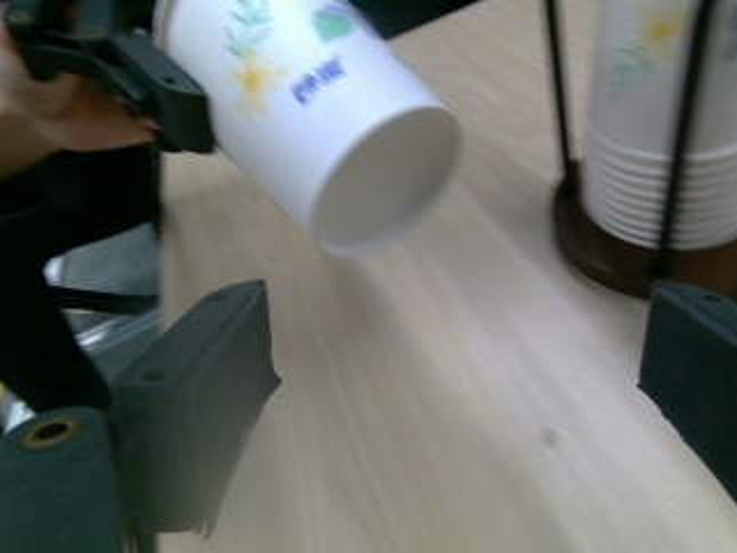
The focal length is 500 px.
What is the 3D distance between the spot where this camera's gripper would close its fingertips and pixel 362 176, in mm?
46

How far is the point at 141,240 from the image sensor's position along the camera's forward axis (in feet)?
5.598

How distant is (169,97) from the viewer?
0.147m

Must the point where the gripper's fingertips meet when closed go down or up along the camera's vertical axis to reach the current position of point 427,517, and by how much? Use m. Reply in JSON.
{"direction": "down", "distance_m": 0.077}

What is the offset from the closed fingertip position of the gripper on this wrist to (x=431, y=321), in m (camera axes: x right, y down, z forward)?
(0.011, 0.014, 0.117)

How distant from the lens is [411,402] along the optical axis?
0.203 meters

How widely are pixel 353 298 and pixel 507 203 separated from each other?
3.84 inches

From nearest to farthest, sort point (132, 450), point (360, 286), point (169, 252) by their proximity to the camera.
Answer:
point (132, 450) < point (360, 286) < point (169, 252)

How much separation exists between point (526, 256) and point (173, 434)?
200 mm

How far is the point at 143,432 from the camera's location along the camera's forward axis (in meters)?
0.066

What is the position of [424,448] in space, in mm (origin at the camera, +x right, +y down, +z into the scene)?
(22, 65, 188)

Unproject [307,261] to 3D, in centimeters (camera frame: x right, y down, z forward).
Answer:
(-3.4, -0.8, 28.6)

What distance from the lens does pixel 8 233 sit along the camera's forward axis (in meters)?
0.346

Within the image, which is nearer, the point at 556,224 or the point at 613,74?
the point at 613,74

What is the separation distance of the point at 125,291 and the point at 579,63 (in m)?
1.482

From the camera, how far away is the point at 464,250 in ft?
0.830

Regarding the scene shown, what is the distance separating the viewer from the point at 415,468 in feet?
0.603

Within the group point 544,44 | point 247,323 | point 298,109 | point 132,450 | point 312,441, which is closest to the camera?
point 132,450

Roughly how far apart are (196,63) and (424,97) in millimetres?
67

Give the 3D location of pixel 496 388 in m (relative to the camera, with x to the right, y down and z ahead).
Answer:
(0.051, 0.044, 0.194)

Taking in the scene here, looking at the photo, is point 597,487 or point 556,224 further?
point 556,224

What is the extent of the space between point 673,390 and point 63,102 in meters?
0.251

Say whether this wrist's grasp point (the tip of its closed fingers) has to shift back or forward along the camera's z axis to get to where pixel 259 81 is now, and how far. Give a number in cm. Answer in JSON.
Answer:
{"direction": "forward", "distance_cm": 2.3}

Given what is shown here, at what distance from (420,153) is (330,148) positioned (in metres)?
0.030

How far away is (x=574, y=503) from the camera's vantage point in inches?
6.20

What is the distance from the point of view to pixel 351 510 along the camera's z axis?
182 mm
